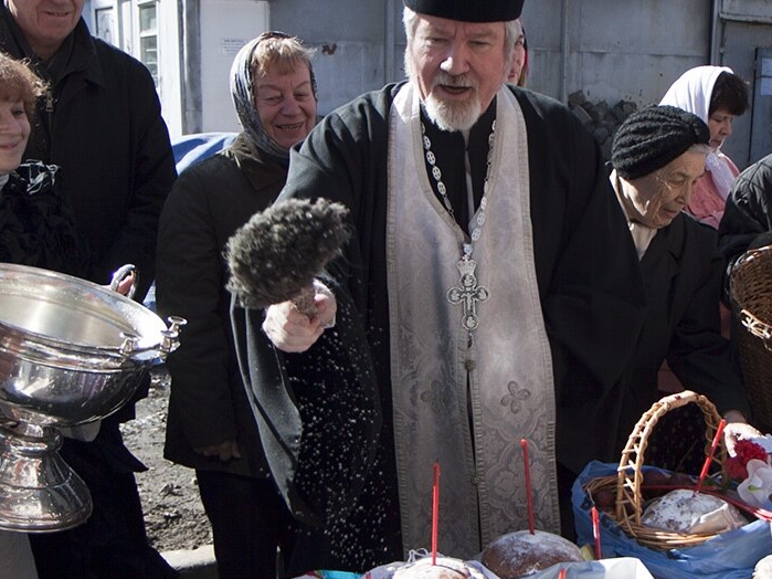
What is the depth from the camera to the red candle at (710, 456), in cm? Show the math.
Edge pixels: (723, 421), (697, 491)
True size across the view ≈ 16.4 cm
Size in pixels = √((723 − 697)² + (491 − 421)²) = 75 px
Focal length ≈ 900 px
Distance = focal length × true size / size in pixels = 900 × 16.4 / 75 = 196.8 cm
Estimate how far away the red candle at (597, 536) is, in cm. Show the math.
Edge pixels: (594, 507), (599, 559)
True size across the view ≈ 10.4 cm
Size in pixels = √((599 − 594)² + (559 − 507)²) = 52 px
Distance = focal length × true size / size in pixels = 900 × 10.4 / 52 = 180.0 cm
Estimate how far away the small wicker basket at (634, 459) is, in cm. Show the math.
Edge pixels: (667, 396), (666, 550)
True size across the view ≈ 32.4 cm
Size in pixels = √((667 − 666)² + (550 − 396)²) = 154 px
Distance = focal length × true size / size in pixels = 900 × 32.4 / 154 = 189.4 cm
